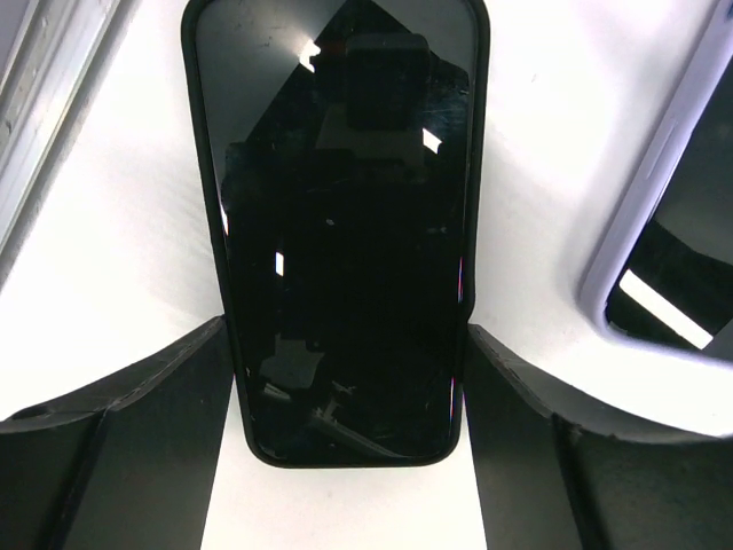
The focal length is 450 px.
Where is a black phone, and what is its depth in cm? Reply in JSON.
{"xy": [337, 109], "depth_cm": 11.4}
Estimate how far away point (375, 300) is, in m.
0.13
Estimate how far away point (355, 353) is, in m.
0.14
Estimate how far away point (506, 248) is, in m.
0.14
